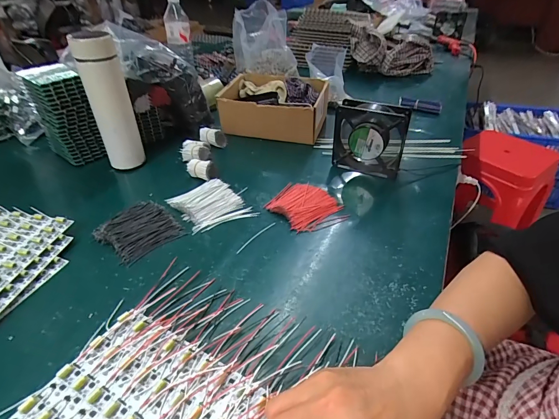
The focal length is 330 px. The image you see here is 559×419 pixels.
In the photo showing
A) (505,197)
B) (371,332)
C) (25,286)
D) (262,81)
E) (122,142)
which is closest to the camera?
(371,332)

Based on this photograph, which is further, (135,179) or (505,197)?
(505,197)

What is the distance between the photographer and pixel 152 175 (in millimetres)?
635

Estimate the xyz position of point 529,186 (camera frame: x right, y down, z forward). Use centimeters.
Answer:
(81.7, -7.5, 107.0)

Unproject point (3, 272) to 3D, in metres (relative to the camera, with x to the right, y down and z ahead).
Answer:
(-0.331, 0.076, 0.393)

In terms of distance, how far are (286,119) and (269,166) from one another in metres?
0.109

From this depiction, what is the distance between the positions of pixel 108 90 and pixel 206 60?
2.352 ft

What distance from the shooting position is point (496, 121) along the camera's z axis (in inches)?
64.67

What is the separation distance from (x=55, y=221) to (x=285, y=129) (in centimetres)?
44.0

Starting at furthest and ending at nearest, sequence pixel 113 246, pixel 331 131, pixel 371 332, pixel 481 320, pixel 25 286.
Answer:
pixel 331 131, pixel 113 246, pixel 25 286, pixel 371 332, pixel 481 320

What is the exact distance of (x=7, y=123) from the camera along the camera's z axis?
71.8 centimetres

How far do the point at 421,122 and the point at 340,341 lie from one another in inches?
24.74

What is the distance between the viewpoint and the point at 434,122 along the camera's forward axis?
79.4 cm

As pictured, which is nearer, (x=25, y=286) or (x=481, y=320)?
(x=481, y=320)

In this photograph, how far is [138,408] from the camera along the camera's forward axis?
0.294m

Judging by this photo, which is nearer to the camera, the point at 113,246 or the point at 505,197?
the point at 113,246

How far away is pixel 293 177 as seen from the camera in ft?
1.996

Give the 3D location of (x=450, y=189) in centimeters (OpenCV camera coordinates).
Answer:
(29.1, -3.4, 55.7)

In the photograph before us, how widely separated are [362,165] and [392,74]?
1.967 ft

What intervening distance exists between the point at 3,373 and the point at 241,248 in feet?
0.918

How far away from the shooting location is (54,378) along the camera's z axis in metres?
0.312

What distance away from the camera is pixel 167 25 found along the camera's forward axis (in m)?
0.976

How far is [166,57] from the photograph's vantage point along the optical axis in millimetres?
624
